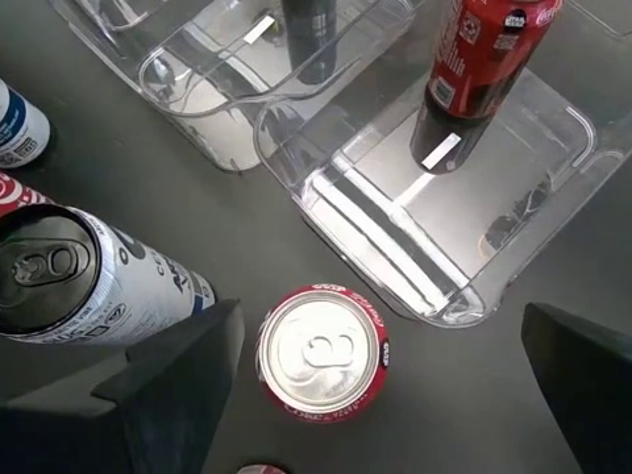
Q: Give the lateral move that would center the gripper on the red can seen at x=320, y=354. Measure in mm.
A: left by 21 mm
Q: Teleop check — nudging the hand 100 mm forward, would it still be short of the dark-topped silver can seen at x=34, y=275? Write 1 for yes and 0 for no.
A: 0
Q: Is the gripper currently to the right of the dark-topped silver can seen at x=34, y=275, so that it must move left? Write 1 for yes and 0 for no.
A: 1
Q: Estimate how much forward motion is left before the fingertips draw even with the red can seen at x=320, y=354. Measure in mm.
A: 66 mm
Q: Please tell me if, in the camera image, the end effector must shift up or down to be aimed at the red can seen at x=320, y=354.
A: down
